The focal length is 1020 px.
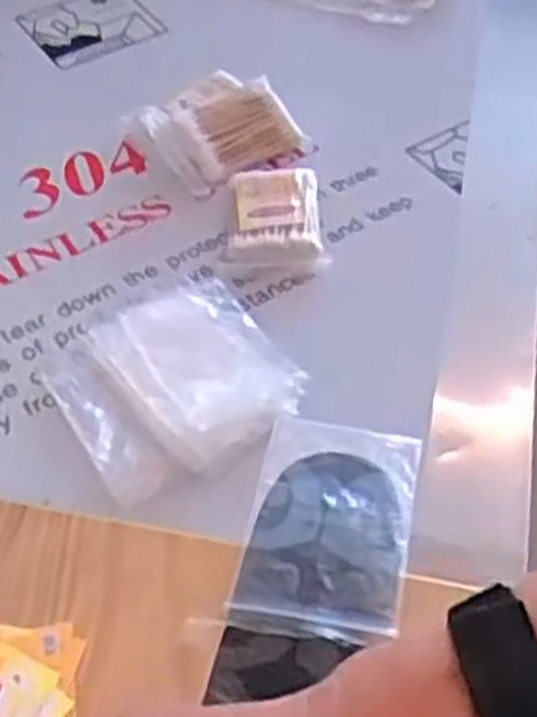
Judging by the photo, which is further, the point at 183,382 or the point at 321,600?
the point at 183,382

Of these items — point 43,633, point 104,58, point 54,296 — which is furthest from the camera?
point 104,58

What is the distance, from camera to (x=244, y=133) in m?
0.664

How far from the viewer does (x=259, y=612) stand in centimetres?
40.2

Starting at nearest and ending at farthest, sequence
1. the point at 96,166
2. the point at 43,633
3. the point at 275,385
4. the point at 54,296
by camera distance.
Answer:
the point at 43,633 < the point at 275,385 < the point at 54,296 < the point at 96,166

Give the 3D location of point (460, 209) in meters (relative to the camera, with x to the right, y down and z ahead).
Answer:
(0.124, -0.096, 0.653)

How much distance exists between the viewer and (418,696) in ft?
0.970

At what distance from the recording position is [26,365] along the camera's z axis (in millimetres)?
566

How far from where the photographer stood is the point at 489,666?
11.37 inches

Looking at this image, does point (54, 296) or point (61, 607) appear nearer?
point (61, 607)

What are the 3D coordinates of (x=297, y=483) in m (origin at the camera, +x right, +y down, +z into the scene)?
(0.012, 0.053, 0.440)

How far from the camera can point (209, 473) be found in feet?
1.669

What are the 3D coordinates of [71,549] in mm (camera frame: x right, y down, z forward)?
(-80, 77, 426)

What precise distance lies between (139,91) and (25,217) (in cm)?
16.0

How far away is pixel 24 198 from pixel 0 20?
0.728ft

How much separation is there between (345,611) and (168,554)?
0.246 feet

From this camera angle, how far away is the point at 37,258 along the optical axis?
2.041ft

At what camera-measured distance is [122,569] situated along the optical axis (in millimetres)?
419

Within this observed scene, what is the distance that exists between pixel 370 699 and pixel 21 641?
0.157 meters

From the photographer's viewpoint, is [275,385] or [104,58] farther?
[104,58]

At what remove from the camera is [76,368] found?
1.828ft

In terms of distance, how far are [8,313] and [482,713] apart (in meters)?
0.390

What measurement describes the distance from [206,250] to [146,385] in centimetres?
11.9
